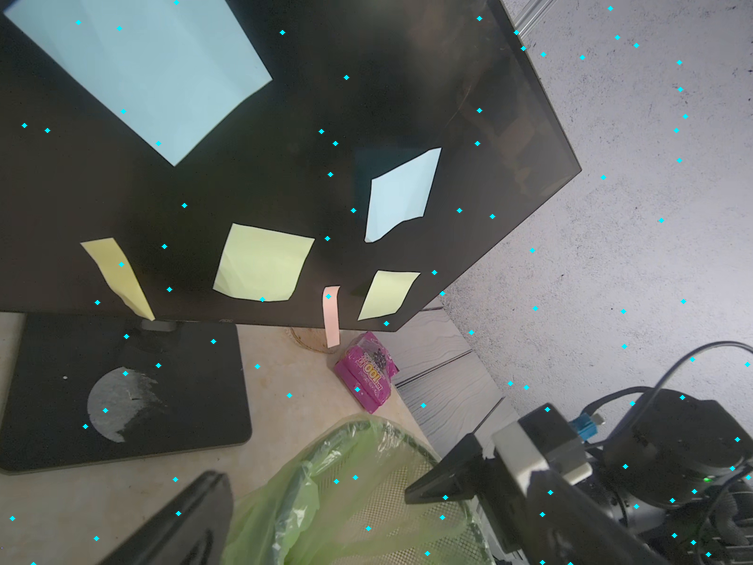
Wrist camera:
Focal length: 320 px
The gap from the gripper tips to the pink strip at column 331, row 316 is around 31 cm.
